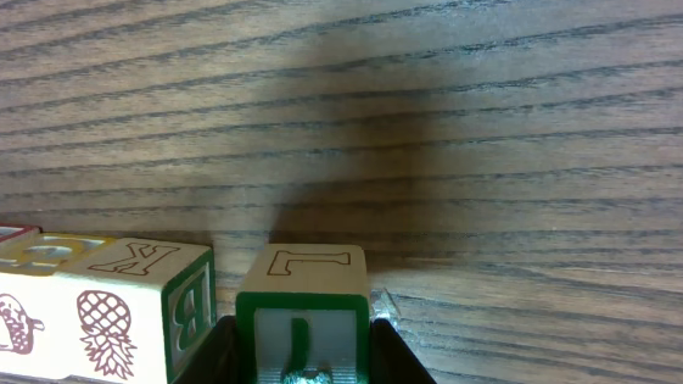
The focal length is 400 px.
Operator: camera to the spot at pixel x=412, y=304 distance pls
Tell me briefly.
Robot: I'd estimate 11.6 cm.
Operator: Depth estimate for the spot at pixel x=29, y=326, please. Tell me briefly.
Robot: Looks like 9.8 cm.
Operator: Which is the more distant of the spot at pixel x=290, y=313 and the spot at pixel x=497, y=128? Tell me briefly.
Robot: The spot at pixel x=497, y=128 is further.
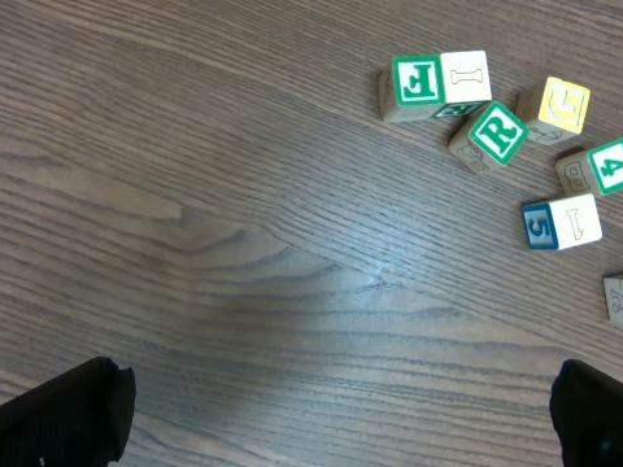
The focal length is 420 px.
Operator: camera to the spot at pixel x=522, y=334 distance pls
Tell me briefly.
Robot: I'd estimate 27.4 cm.
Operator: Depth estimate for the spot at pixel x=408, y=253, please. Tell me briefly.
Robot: Looks like 26.9 cm.
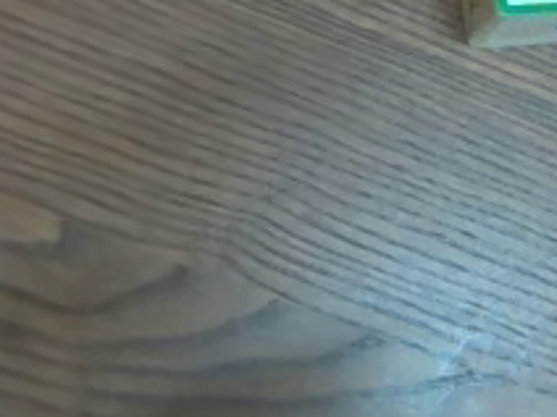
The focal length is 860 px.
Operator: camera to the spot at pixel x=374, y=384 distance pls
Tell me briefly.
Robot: I'd estimate 25.8 cm.
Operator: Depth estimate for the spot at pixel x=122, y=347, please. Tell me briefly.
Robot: Looks like 25.7 cm.
